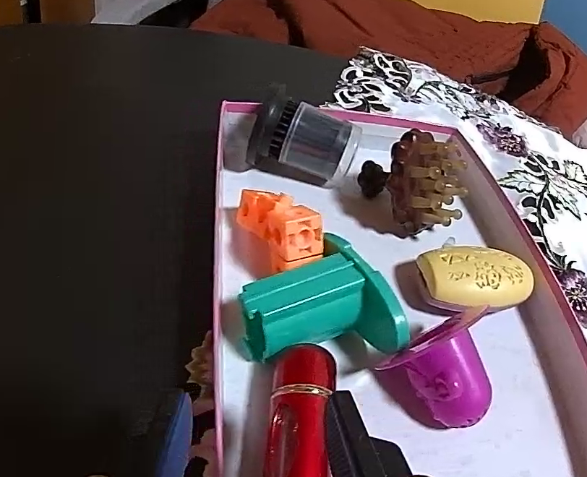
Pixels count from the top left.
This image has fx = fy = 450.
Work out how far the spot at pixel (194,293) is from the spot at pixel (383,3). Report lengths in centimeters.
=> 77.2 cm
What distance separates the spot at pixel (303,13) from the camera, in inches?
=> 28.2 in
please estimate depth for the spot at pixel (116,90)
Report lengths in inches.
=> 14.5 in
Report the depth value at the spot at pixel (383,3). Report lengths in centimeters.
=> 77.1 cm
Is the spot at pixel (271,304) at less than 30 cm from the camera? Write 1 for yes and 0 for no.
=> 1
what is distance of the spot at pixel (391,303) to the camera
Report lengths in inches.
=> 7.1 in
